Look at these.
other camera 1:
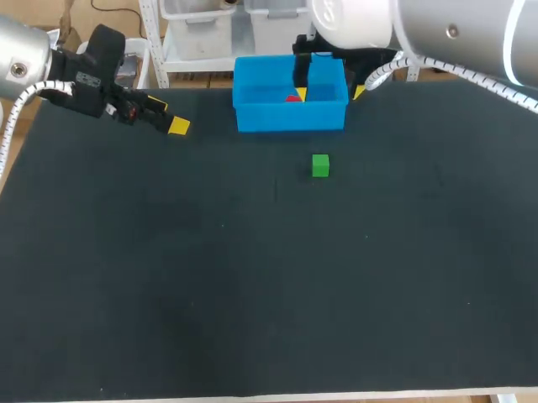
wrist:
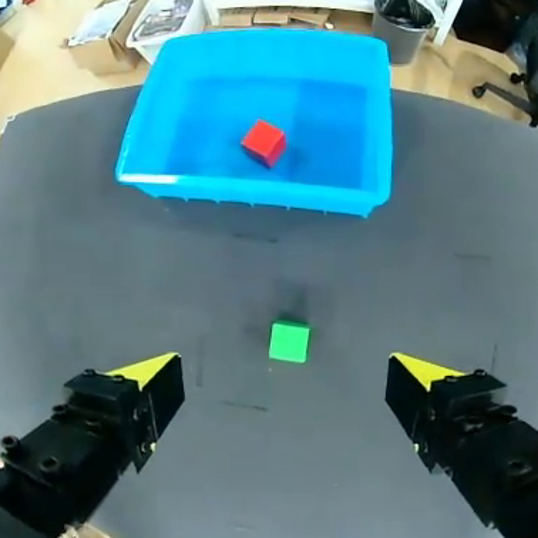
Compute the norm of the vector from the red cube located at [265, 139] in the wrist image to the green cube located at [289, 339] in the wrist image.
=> 6.8 in
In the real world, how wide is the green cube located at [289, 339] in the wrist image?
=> 1.3 in
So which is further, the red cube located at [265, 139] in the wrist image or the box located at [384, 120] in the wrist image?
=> the red cube
